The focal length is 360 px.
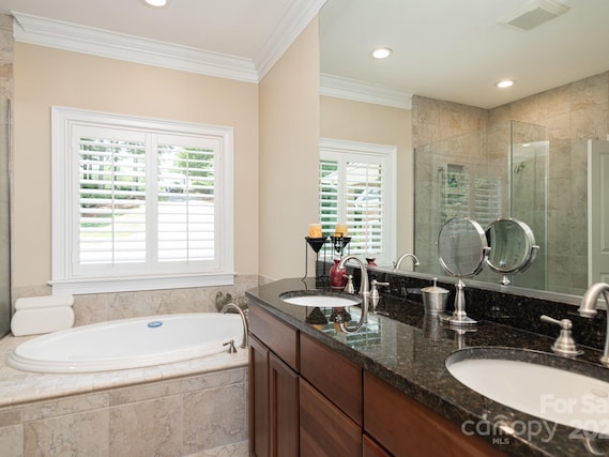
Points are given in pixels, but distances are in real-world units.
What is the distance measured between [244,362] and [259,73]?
101 inches

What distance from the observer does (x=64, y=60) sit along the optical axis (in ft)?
9.23

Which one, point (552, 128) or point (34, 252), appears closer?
point (552, 128)

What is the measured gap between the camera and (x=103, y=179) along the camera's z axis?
289 cm

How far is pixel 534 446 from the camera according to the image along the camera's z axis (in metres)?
0.51

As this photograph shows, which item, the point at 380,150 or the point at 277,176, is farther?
the point at 277,176

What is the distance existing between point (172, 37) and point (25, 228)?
1.85m

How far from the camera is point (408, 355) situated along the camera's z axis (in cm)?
89

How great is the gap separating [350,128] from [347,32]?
526 mm

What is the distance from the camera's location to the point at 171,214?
123 inches

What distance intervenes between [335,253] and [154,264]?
1.66 metres

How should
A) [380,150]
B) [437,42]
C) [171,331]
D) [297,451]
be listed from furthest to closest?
[171,331], [380,150], [437,42], [297,451]

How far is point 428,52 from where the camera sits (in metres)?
1.59

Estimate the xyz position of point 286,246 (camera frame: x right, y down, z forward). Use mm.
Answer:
(-141, 143, 2830)

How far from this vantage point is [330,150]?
2286mm

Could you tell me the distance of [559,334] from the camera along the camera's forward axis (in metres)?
0.99

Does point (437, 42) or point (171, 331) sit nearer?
point (437, 42)

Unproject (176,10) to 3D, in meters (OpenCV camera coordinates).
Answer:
(-0.90, -1.53, 2.55)

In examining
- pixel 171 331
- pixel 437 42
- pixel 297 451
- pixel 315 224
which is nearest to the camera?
pixel 297 451

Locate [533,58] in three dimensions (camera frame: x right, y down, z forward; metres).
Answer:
(0.74, -0.55, 1.16)

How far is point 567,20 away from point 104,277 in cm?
317

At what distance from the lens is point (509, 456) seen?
1.83 feet

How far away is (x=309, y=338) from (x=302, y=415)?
0.30m
